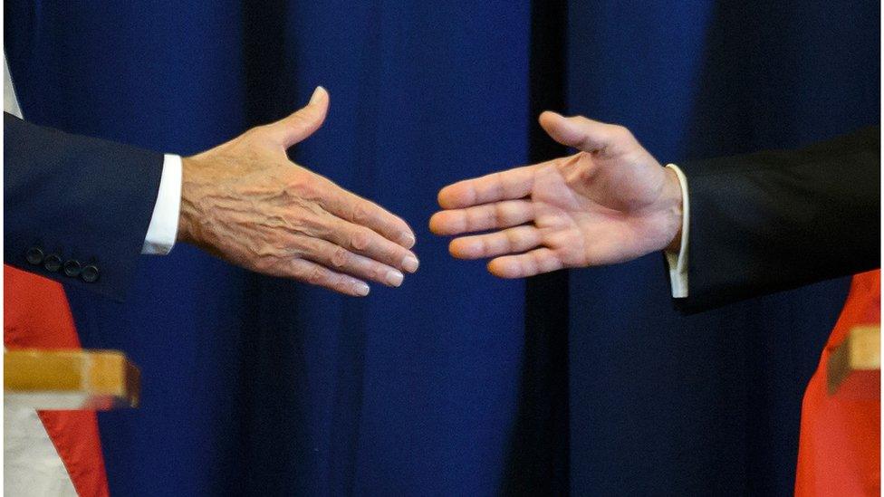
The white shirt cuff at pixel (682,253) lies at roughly 4.5 ft from the camera.
